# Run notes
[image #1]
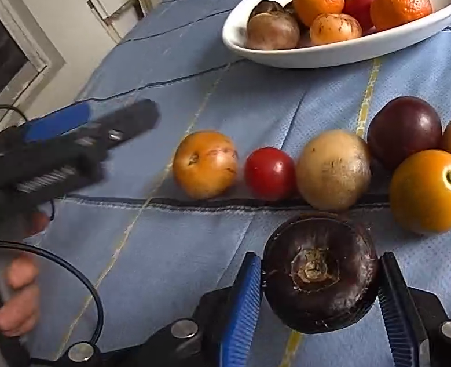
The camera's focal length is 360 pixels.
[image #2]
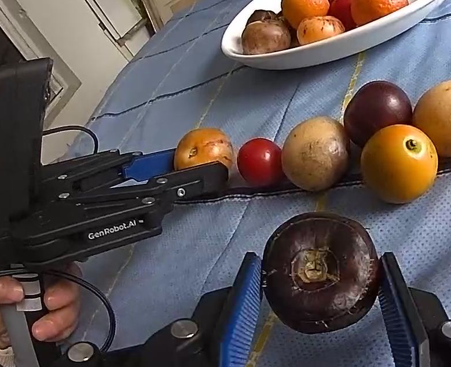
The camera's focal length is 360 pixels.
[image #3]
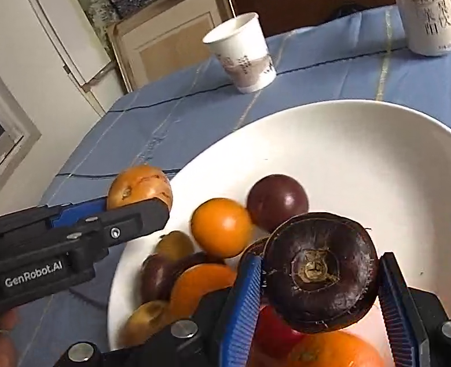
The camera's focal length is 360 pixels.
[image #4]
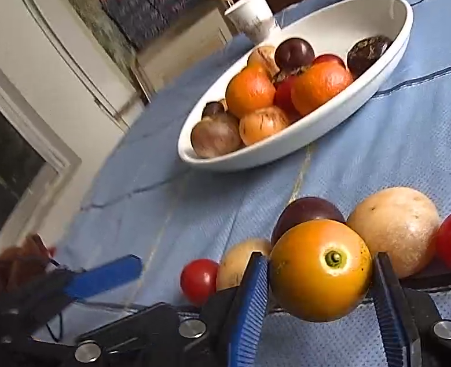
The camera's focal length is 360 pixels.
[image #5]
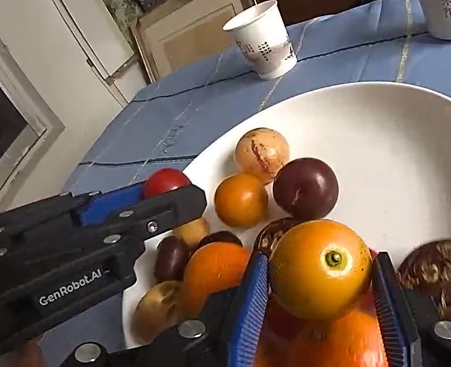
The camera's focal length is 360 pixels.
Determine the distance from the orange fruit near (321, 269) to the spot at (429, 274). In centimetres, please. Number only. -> 6.2
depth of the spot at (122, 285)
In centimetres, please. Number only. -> 12.6
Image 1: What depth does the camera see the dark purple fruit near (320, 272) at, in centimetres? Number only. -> 11.2
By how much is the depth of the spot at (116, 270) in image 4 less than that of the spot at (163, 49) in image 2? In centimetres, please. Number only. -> 39.4
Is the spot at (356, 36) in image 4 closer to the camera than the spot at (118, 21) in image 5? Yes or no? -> yes
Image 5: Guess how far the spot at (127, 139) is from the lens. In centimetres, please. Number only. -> 57.2
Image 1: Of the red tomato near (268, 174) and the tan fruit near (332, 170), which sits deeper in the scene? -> red tomato
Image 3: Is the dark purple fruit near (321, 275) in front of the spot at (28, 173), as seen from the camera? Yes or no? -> yes
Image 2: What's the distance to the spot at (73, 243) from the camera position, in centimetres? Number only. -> 17.7
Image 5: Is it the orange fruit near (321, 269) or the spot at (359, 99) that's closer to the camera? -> orange fruit near (321, 269)
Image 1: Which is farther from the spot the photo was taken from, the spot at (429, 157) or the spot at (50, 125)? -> spot at (50, 125)
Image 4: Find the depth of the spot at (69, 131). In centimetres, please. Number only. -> 152.4
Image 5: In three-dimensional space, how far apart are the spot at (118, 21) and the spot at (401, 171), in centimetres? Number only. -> 164.8
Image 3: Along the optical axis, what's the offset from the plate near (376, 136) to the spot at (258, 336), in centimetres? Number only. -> -6.8
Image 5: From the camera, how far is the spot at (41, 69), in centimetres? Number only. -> 129.9
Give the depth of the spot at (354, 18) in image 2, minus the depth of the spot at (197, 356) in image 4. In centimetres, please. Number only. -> 17.3
